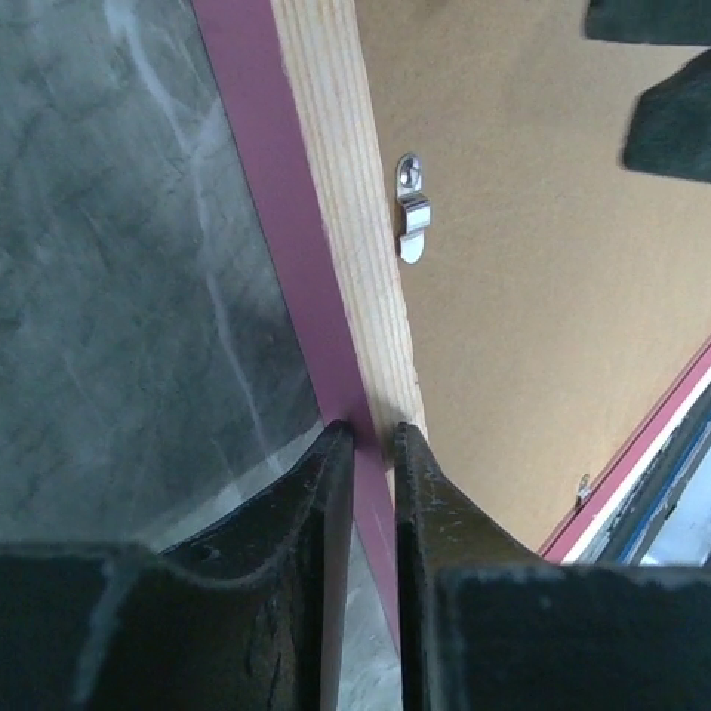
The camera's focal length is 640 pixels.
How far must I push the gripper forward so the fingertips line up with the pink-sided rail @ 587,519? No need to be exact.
5 cm ahead.
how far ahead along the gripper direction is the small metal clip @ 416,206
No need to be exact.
Looks like 3 cm.
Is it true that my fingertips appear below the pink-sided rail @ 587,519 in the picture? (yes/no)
No.
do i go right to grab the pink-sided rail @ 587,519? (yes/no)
Yes.
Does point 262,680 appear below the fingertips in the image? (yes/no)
Yes.
